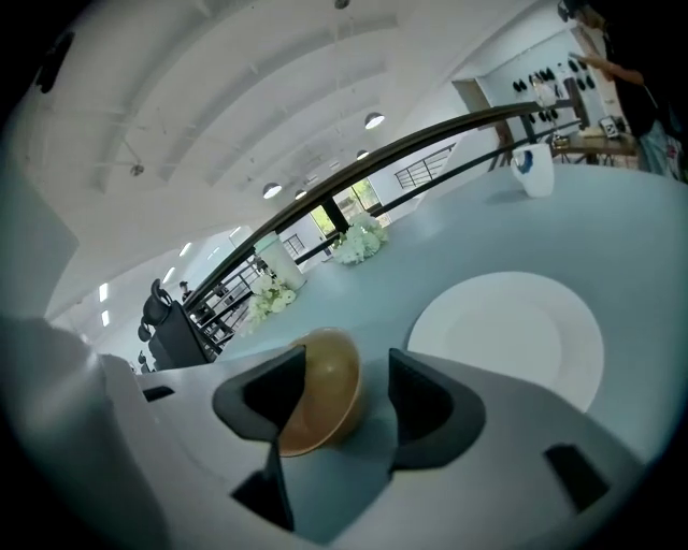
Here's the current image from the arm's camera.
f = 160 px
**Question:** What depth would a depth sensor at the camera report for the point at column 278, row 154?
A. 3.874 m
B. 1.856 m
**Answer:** A.

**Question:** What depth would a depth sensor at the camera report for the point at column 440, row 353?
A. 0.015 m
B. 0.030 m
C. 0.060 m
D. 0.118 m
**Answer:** D.

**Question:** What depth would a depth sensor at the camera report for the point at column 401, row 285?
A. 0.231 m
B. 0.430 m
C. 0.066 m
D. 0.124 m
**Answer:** A.

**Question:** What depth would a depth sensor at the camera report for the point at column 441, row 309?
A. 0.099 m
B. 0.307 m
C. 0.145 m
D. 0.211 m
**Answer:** C.

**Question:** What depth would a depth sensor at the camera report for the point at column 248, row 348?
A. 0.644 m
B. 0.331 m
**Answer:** B.

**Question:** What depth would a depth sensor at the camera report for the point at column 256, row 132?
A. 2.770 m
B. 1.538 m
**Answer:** A.

